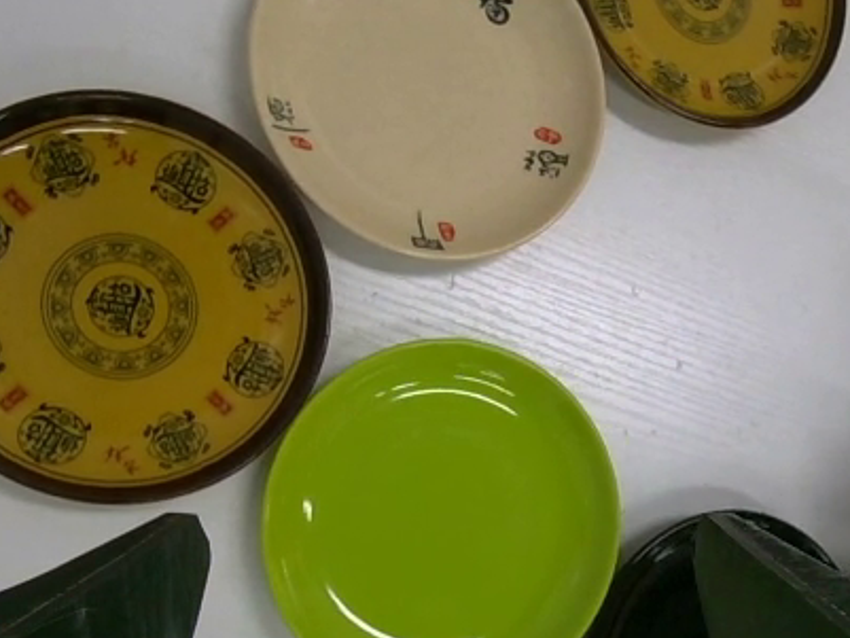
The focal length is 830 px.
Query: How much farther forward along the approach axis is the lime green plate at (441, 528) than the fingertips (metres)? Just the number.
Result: 0.109
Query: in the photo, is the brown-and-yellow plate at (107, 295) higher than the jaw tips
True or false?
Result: true
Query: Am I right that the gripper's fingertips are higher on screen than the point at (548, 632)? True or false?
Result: true
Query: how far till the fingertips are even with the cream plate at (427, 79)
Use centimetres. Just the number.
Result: 25.5
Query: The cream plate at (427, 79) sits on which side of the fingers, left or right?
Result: left
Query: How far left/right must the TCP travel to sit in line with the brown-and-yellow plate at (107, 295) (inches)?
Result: left: 5.2
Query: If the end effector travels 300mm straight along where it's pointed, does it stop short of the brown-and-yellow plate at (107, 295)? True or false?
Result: false
